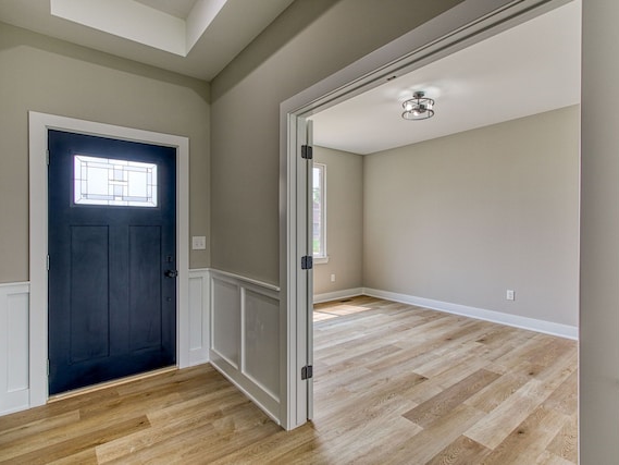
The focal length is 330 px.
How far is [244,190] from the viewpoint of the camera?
103 inches

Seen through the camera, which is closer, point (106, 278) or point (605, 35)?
point (605, 35)

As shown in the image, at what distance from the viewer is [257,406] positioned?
2358mm

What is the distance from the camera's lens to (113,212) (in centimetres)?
268

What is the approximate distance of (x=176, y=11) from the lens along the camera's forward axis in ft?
8.38

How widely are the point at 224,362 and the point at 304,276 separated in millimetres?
1312

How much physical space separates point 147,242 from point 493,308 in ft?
14.3

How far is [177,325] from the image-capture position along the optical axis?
297 cm

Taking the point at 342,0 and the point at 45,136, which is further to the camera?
the point at 45,136

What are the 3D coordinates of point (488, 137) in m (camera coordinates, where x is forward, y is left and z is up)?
(4.50, -2.46, 1.30)

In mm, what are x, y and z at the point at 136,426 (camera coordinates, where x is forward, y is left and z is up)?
(2115, 1112, -1245)

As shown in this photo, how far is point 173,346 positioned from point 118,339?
0.47 metres

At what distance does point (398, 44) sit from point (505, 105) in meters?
3.01

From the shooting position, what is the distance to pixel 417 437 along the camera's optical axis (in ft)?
6.64

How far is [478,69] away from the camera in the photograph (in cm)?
289

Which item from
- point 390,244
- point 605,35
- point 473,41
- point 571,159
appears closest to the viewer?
point 605,35

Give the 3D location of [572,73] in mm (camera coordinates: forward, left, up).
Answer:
(2980, -2390, 1442)

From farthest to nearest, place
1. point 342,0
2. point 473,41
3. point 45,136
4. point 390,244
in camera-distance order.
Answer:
point 390,244 > point 45,136 > point 342,0 > point 473,41

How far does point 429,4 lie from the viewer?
1.33 m

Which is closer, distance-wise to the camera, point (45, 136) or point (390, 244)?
point (45, 136)

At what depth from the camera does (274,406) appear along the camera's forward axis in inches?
87.1

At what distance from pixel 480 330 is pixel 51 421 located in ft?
14.1

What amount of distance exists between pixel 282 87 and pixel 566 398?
3066 mm
